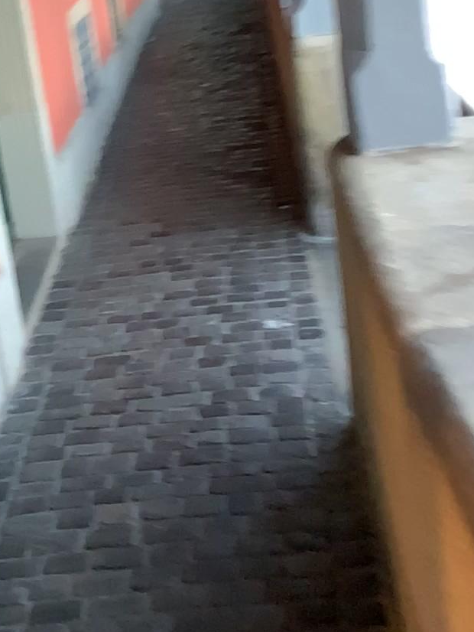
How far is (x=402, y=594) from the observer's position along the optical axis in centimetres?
213

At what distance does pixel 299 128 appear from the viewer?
15.1 feet

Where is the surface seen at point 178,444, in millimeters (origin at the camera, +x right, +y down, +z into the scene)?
(-146, 321, 3087)

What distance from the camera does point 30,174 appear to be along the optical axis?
470 cm

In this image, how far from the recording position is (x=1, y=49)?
14.7 feet

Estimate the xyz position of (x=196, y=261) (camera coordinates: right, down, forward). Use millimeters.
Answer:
(-148, -198, 4408)

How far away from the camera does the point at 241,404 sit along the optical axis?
10.7ft

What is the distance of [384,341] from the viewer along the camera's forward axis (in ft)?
6.00

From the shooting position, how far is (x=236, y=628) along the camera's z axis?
2.35 m

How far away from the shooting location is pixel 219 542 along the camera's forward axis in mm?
2639

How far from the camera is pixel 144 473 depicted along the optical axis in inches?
117
